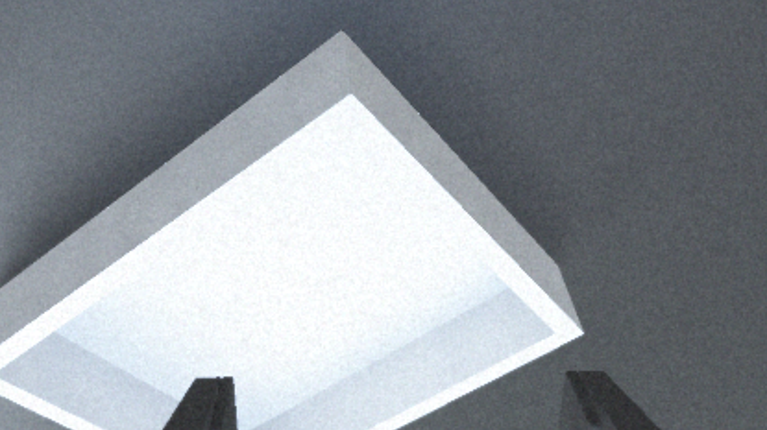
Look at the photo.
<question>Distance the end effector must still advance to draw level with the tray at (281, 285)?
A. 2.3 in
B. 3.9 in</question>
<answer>A</answer>
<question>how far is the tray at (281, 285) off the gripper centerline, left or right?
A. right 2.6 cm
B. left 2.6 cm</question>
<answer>B</answer>
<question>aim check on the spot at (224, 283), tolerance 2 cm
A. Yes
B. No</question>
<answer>B</answer>
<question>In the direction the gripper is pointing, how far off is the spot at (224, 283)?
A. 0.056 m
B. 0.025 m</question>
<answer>A</answer>
